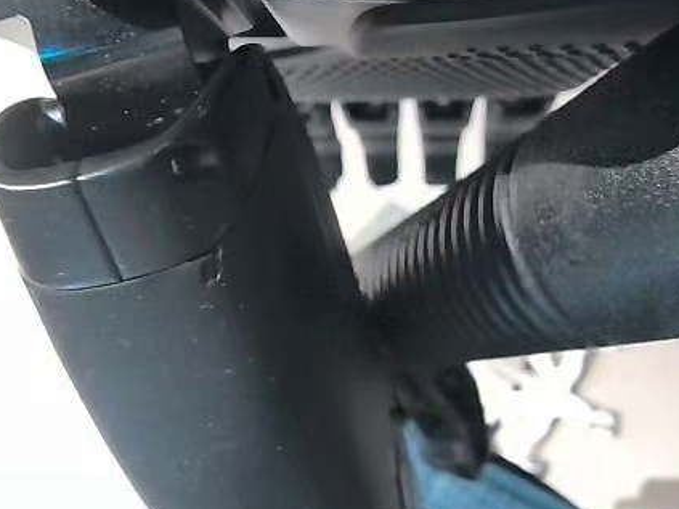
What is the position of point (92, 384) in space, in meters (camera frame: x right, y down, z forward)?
(-0.027, 0.014, 0.056)

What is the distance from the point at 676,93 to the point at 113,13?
0.210 ft

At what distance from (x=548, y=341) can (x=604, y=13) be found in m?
0.04

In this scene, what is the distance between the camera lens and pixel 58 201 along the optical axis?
0.05 m

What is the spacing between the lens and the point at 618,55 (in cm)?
6.1

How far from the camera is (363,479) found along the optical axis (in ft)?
0.24

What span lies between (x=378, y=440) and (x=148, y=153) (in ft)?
0.18

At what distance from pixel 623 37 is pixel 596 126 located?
0.036ft

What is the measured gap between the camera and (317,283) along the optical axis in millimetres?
63

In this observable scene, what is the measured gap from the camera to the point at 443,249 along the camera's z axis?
0.228 ft

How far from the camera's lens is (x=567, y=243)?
60mm

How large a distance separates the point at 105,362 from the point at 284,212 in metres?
0.03

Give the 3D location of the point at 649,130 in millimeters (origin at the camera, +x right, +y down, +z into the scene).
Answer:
(38, -15, 56)

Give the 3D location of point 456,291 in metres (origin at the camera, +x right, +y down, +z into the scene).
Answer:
(0.017, 0.005, 0.069)

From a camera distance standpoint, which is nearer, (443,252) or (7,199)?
(7,199)

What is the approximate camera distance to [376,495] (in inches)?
2.99

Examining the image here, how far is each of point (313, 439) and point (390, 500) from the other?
2.5 centimetres

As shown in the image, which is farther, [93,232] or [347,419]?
[347,419]

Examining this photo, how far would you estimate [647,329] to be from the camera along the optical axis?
62 mm

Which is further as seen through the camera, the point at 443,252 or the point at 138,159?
the point at 443,252

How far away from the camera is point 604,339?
0.228 feet
